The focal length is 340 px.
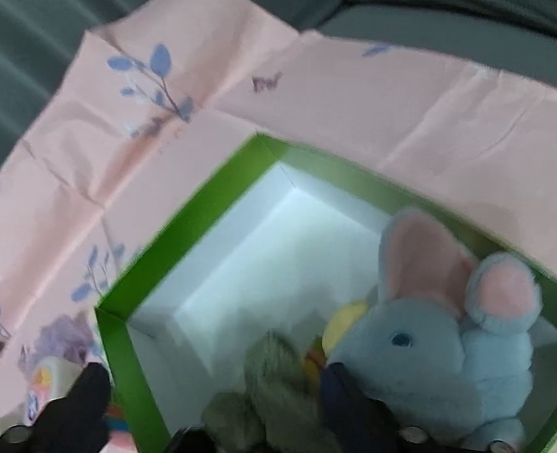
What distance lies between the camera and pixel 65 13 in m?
0.681

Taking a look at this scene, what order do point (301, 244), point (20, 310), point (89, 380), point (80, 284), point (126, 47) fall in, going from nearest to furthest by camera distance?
point (89, 380)
point (301, 244)
point (80, 284)
point (126, 47)
point (20, 310)

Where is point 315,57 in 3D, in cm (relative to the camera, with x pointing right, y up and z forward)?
(6.6, 25.7, 46.5)

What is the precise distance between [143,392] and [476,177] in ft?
0.964

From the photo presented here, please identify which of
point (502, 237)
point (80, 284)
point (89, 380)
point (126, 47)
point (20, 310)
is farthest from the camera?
point (20, 310)

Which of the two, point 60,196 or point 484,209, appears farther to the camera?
point 60,196

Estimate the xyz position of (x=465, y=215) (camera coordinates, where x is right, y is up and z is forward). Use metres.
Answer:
(0.139, 0.013, 0.221)

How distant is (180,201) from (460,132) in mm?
318

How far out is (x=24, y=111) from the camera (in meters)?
0.733

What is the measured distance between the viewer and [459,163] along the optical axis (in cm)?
24.8

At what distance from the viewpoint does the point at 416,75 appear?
0.341m

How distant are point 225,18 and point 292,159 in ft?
1.353

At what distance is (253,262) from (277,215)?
0.048m

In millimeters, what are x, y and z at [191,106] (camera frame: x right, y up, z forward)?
(-139, 206, 531)

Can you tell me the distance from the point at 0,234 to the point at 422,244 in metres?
0.664

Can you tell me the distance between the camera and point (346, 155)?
0.314m

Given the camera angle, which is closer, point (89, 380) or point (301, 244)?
point (89, 380)

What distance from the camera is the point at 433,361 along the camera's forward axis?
0.106 m

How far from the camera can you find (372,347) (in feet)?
0.375

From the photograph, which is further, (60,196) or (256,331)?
(60,196)

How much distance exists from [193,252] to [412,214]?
186 mm

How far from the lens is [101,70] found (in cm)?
47.3

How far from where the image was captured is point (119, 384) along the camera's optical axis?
178 millimetres
